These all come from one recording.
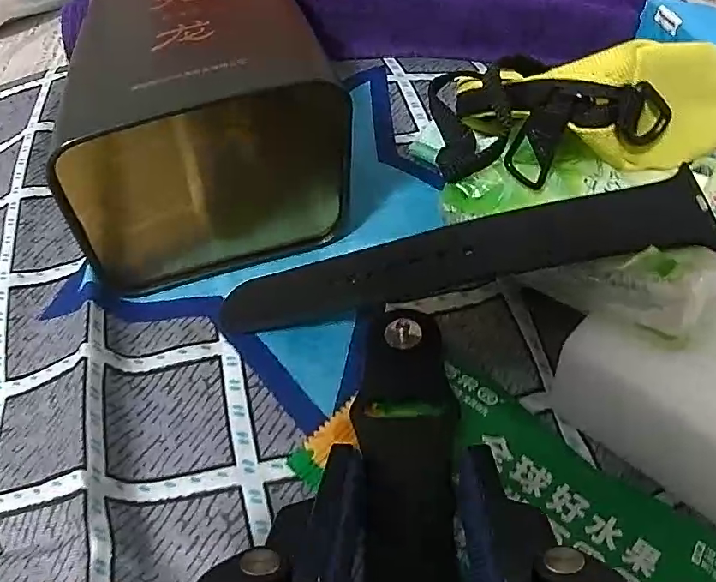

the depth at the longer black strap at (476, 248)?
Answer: 123 millimeters.
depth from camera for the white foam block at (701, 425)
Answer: 96 millimeters.
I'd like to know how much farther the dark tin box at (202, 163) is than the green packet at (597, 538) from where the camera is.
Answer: 20 millimeters.
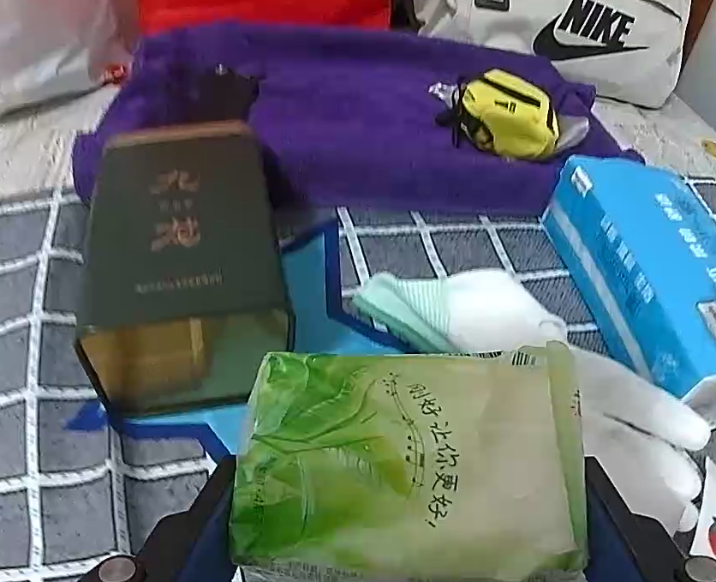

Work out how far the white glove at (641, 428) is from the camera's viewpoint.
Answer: 182 millimeters.
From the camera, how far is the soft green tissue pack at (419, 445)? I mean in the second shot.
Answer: 100 millimeters.
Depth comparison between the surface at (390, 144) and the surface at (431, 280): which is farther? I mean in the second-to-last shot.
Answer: The surface at (390, 144).
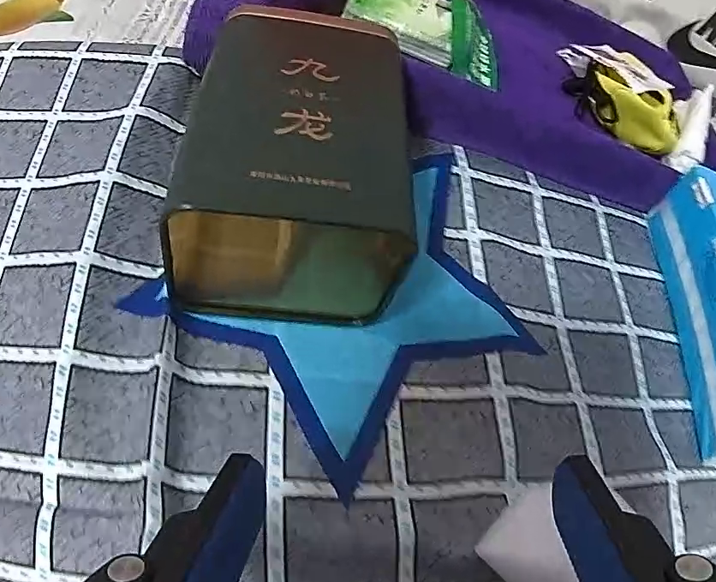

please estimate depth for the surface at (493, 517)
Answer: 172 millimeters.
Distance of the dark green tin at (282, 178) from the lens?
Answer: 155 millimeters.
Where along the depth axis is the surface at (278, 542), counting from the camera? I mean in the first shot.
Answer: 85 millimeters.
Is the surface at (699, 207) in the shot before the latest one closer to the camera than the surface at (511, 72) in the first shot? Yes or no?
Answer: No.
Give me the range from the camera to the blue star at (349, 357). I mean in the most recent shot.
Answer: 199 millimeters.
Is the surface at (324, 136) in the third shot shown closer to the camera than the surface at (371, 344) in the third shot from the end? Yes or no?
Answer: No.
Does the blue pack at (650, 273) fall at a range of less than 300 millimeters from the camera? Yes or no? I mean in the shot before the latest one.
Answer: Yes.
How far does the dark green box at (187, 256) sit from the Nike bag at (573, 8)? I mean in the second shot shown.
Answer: 443 millimeters.
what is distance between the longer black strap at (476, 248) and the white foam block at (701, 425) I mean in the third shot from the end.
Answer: 68 millimeters.
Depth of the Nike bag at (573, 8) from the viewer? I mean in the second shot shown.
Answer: 425 millimeters.
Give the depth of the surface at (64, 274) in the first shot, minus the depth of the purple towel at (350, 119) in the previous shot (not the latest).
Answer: -206 millimeters.
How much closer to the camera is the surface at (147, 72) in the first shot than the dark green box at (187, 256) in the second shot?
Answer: 61 millimeters.
